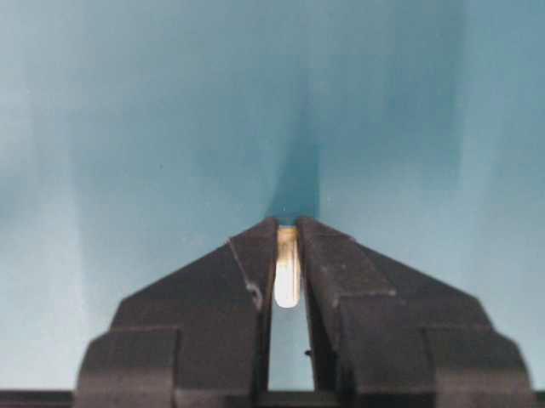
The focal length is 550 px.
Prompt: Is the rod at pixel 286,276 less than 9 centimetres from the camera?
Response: Nope

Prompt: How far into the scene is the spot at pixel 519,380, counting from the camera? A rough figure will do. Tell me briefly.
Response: Estimated at 8 centimetres.

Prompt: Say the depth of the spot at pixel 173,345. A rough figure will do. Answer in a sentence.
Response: It's 8 centimetres away.

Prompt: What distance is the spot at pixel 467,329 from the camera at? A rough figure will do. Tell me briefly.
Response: Around 8 centimetres.

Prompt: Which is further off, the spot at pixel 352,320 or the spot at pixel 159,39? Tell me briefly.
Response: The spot at pixel 159,39.

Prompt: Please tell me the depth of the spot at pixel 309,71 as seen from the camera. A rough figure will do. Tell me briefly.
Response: 16 centimetres or so.

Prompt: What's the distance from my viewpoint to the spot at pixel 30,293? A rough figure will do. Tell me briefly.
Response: Close to 17 centimetres.

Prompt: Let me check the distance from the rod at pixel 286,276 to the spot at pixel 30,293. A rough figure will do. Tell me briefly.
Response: 8 centimetres or so.

